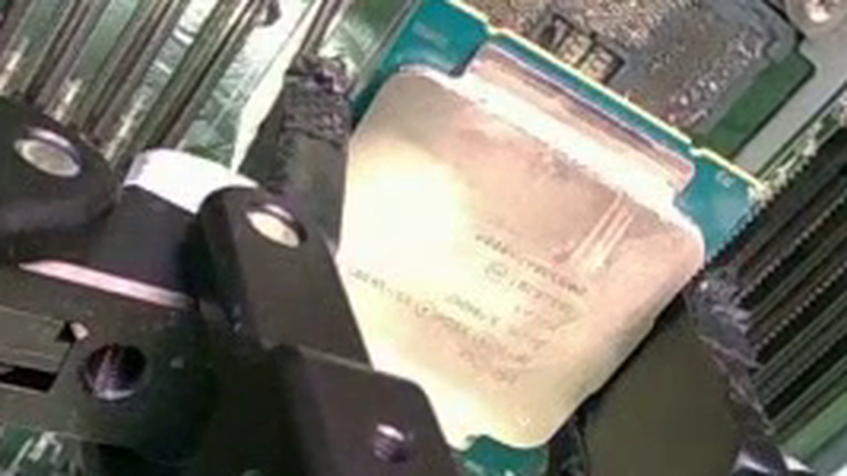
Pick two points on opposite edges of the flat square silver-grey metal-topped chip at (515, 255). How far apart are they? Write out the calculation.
Actual span ≈ 4.2 cm
Edges: (345, 153), (645, 332)
Apparent span = √((645 − 345)² + (332 − 153)²) = 349 px
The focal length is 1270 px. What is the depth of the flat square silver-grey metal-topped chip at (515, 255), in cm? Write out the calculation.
Distance = focal length × actual span ÷ apparent span = 1270 × 4.2 ÷ 349 = 15.3 cm
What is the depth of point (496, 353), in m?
0.15
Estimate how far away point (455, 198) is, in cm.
14.0
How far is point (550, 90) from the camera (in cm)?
14.0
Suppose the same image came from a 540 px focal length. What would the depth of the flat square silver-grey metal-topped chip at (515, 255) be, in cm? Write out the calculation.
Distance = focal length × actual span ÷ apparent span = 540 × 4.2 ÷ 349 = 6.5 cm
